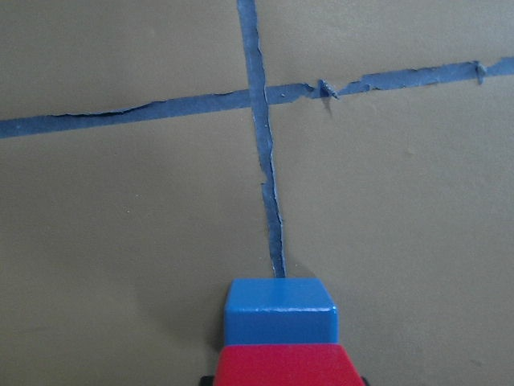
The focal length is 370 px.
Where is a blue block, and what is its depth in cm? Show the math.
Position in the image: (268, 311)
Edges: (225, 312), (336, 310)
Apparent size = √((336 - 225)² + (312 - 310)²) = 111 px
Actual size ≈ 4.8 cm
Depth = focal length · actual size / apparent size = 370 · 4.8 / 111 = 16.0 cm
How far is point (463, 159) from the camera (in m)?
0.211
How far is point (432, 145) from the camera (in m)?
0.211
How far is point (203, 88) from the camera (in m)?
0.208
